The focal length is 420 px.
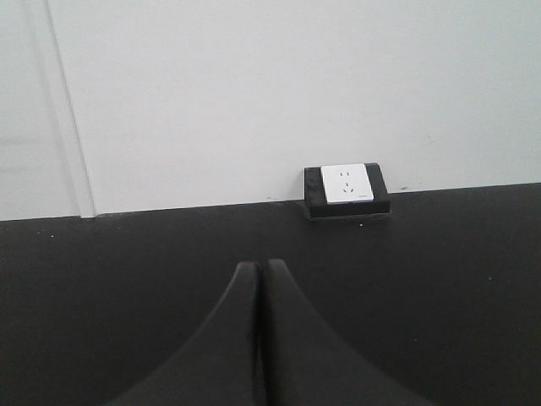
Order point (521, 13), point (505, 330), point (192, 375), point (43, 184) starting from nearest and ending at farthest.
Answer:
1. point (192, 375)
2. point (505, 330)
3. point (521, 13)
4. point (43, 184)

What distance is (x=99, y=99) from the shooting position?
752mm

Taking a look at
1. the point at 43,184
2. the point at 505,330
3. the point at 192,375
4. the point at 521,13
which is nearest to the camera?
the point at 192,375

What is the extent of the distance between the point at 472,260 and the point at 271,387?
0.590m

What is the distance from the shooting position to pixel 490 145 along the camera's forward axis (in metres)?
0.817

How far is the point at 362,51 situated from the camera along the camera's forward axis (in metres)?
0.739

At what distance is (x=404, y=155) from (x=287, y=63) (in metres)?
0.294

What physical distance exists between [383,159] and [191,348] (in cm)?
79.0

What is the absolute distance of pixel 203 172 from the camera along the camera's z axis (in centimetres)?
81.2

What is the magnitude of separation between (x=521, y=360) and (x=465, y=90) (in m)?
0.515

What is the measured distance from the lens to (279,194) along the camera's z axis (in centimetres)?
83.6

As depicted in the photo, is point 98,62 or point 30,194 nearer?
point 98,62

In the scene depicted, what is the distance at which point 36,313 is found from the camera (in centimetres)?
54.2

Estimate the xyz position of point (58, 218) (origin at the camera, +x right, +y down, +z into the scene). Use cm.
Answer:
(-40.4, 7.0, 81.8)

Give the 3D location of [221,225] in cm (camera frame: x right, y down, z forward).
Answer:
(-7.6, 7.7, 74.9)

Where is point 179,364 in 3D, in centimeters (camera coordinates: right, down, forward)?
(-1.4, 3.0, 6.8)

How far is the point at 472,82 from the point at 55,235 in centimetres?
81.4

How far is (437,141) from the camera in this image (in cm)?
80.9

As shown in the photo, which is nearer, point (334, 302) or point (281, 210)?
point (334, 302)

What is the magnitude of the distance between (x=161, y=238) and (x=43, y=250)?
196mm

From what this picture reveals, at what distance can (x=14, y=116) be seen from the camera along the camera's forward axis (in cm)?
75.5

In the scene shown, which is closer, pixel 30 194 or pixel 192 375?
pixel 192 375

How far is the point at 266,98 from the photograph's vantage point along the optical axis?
76.4 centimetres
